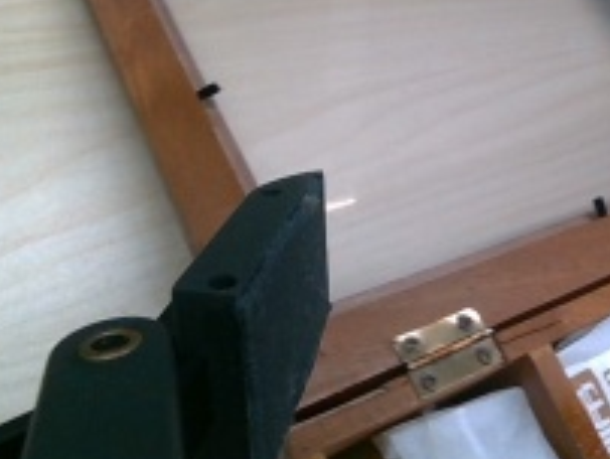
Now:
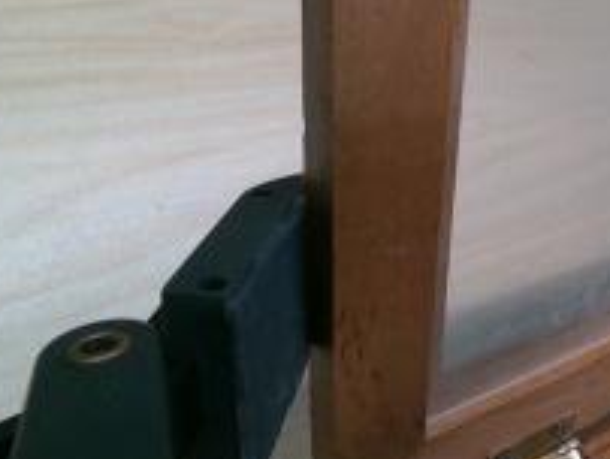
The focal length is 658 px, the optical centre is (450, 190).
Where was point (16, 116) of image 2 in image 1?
[28, 92]
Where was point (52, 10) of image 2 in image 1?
[55, 3]
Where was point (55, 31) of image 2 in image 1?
[58, 20]
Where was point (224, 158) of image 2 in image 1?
hidden
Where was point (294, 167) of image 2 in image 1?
[270, 126]
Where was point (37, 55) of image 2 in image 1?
[44, 41]
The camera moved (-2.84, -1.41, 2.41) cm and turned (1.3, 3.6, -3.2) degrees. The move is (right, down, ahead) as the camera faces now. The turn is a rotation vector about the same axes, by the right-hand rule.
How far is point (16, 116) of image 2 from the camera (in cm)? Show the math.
Match in image 1: (28, 92)
Lens distortion: small
Corrected for the turn = (28, 92) rotated by (-1.3, -3.6, 3.2) degrees = (-25, 78)
Parallax in x = -25 − 16 = -41 px
Pixels from centre = -25 − 450 = -475 px
Depth = (focal length × move right − pixels from centre × move ahead) ÷ parallax = (658 × (-2.84) − (-475) × 2.41) ÷ (-41) = (-1868.72 − (-1144.75)) ÷ (-41) = -723.97 ÷ (-41) = 17.7 cm
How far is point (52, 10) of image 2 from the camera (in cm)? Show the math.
Match in image 1: (55, 3)
Lens distortion: small
Corrected for the turn = (55, 3) rotated by (-1.3, -3.6, 3.2) degrees = (11, -12)
Parallax in x = 11 − 52 = -41 px
Pixels from centre = 11 − 450 = -439 px
Depth = (focal length × move right − pixels from centre × move ahead) ÷ parallax = (658 × (-2.84) − (-439) × 2.41) ÷ (-41) = (-1868.72 − (-1057.99)) ÷ (-41) = -810.73 ÷ (-41) = 19.8 cm
